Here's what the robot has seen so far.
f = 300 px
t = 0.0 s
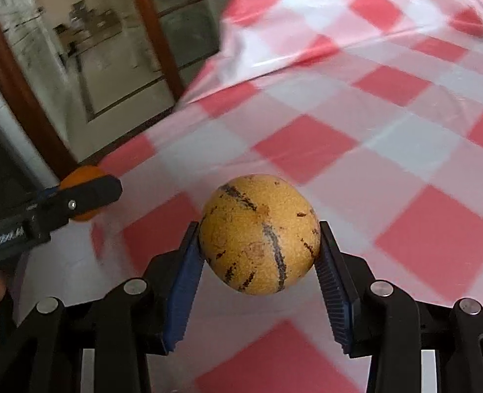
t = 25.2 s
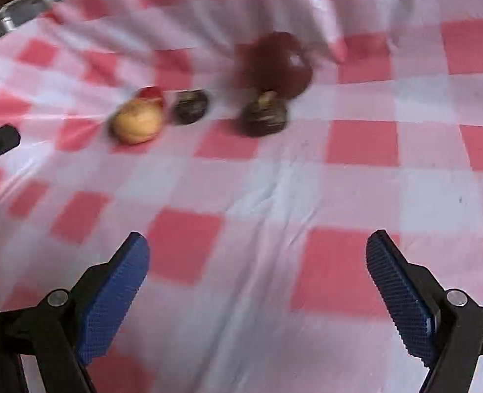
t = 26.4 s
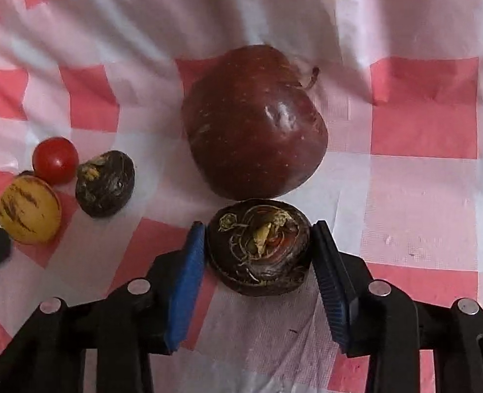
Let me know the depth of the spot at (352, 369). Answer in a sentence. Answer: It's about 3.8 inches away.
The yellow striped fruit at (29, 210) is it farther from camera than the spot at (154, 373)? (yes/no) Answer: yes
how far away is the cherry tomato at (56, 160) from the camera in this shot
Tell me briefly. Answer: Somewhere near 7.1 inches.
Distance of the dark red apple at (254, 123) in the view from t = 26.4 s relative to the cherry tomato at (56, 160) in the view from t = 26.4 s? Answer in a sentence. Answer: It comes to 5.9 inches.
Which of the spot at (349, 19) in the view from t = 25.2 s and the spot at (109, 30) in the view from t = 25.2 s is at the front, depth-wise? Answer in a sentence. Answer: The nearer one is the spot at (349, 19) in the view from t = 25.2 s.
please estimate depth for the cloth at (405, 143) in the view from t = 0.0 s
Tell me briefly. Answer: 7.1 inches or so.
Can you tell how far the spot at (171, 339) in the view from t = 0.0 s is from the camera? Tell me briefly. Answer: Maybe 2.8 inches.
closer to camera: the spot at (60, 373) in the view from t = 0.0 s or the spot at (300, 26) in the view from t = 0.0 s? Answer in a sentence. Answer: The closer one is the spot at (60, 373) in the view from t = 0.0 s.
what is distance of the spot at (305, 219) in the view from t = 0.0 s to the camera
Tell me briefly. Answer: Approximately 4.1 inches.
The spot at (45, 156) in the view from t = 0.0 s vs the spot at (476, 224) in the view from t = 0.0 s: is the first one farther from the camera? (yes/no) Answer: yes
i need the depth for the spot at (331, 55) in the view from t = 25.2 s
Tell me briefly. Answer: 10.8 inches or so.
